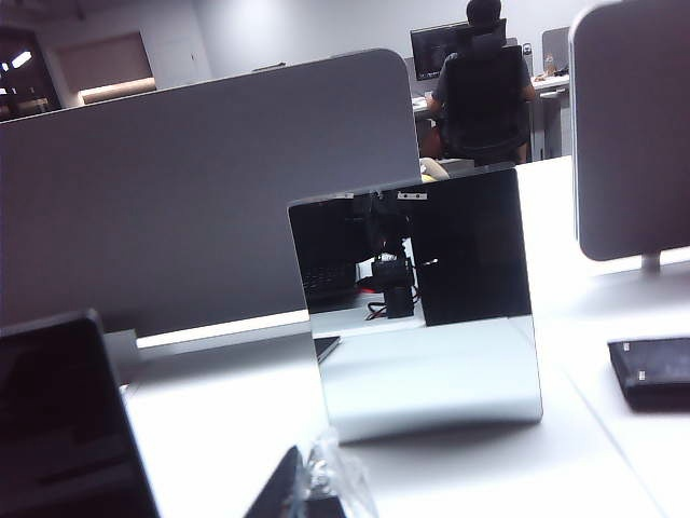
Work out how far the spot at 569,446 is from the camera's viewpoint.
41.9 cm.
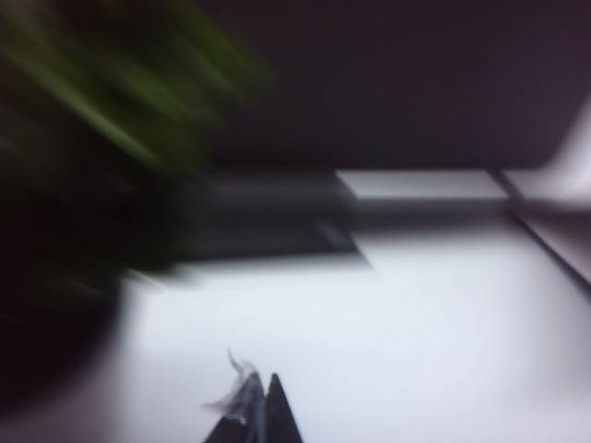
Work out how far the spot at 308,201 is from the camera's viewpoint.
57.0 cm.
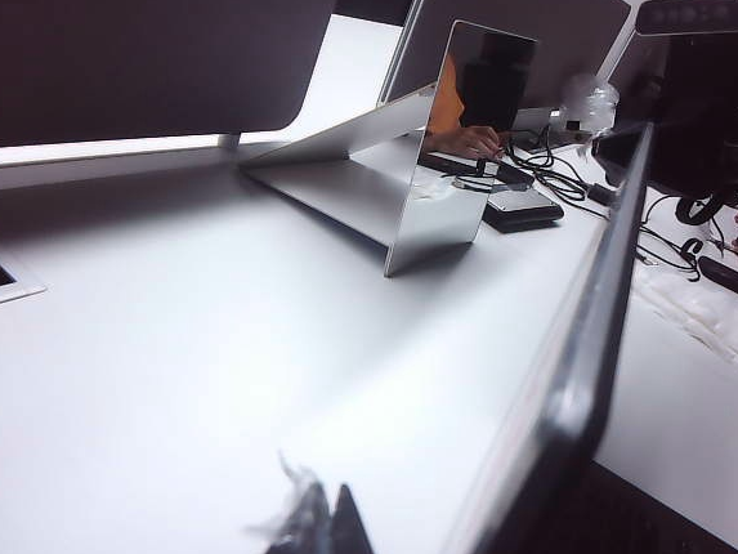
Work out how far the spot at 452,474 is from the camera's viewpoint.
37.1 cm.
